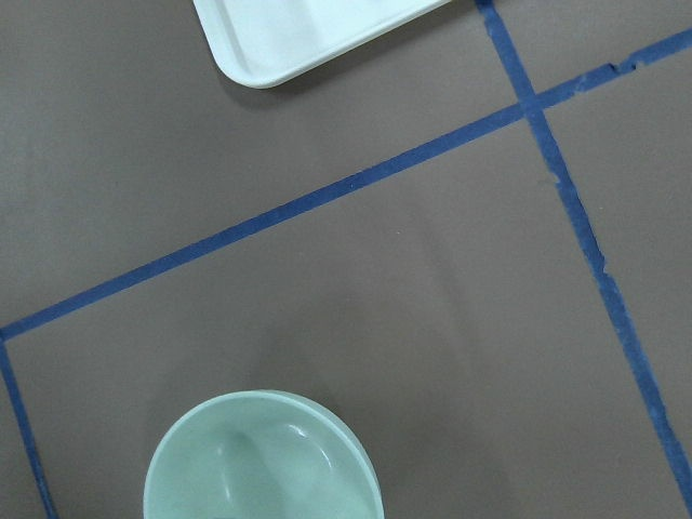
- Depth to the surface at [524, 450], please.
- About 290 mm
- How distant is the surface at [443, 178] from the surface at [471, 349]?
- About 103 mm
- Is the surface at [635, 319] less than 160 mm out from the lens? (Y/N)
- N
- Work out how far the surface at [387, 108] is from the camera's viewpoint.
- About 307 mm
- From the camera, how far is the surface at [443, 178]?
- About 300 mm
- From this vantage point, how far off is the surface at [587, 222]?
- About 284 mm
- What distance is there between the surface at [387, 108] and the surface at [627, 452]?
- About 242 mm
- For this image, determine the depth of the surface at [471, 349].
- About 297 mm
